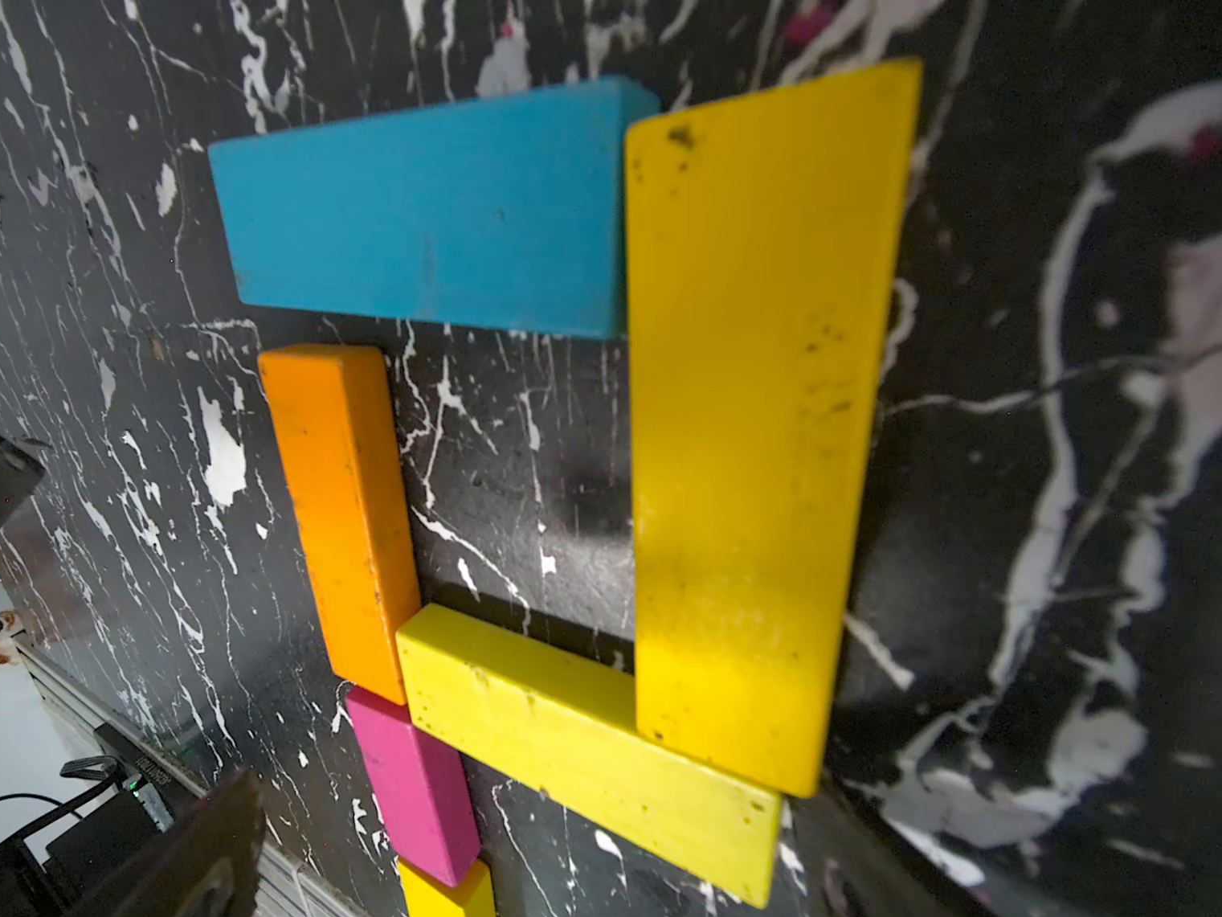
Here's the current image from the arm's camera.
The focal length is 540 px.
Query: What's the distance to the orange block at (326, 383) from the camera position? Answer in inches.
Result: 5 in.
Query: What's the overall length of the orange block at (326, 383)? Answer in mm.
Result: 88 mm.
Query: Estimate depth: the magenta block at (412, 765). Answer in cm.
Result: 15 cm.
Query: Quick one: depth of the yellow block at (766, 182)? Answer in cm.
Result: 6 cm.
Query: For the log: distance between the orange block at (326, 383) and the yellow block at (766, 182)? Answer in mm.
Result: 91 mm.
